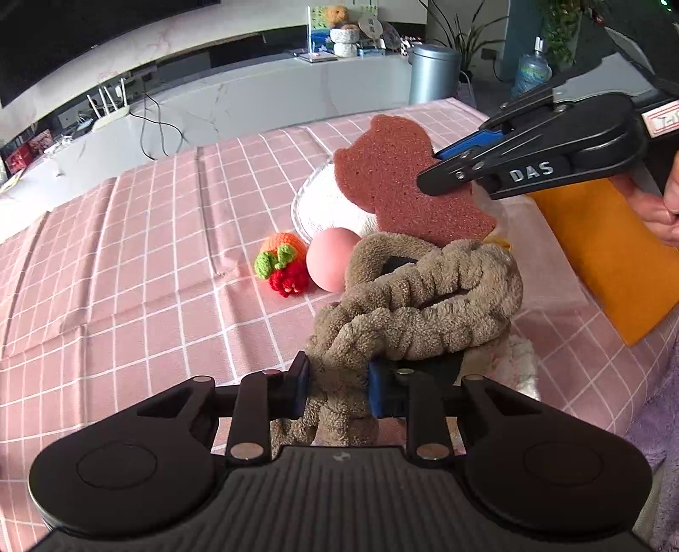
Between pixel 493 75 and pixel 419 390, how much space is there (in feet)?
8.664

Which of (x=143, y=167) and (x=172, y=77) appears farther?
(x=172, y=77)

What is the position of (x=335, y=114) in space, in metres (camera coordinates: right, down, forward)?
(-0.030, -0.845, 1.416)

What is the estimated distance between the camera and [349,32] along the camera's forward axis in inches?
46.16

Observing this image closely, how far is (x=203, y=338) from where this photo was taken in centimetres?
24.4

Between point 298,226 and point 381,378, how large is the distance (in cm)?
22.8

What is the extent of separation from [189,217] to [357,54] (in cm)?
145.3

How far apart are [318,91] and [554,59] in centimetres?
207.8

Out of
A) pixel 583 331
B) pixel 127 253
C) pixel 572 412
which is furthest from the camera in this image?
pixel 127 253

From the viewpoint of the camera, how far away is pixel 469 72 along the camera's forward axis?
1.508 m

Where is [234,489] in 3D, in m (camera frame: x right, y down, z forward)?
(-0.020, 0.039, 0.050)

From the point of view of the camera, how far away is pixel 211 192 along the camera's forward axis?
0.371m

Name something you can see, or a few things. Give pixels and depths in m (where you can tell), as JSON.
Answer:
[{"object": "pink checked cloth", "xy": [148, 263], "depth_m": 0.299}, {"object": "brown braided plush rope", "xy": [424, 306]}, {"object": "pink ball", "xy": [331, 259], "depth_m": 0.241}, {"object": "white bib", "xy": [326, 204], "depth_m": 0.296}, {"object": "orange box", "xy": [607, 254], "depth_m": 0.231}, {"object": "sponge", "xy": [391, 169], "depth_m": 0.202}]

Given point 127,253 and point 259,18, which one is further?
point 259,18

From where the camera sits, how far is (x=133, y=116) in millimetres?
984

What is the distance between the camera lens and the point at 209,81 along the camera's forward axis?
111.4 centimetres

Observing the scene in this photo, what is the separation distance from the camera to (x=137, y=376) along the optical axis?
220 mm

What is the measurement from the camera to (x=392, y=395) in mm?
96
